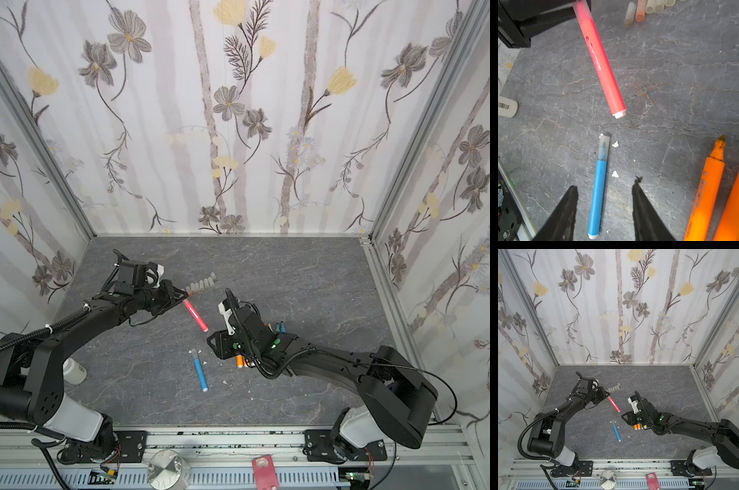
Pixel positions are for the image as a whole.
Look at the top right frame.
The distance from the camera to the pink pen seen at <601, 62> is 13 cm.
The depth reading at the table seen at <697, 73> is 19 cm.
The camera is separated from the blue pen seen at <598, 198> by 20 cm.
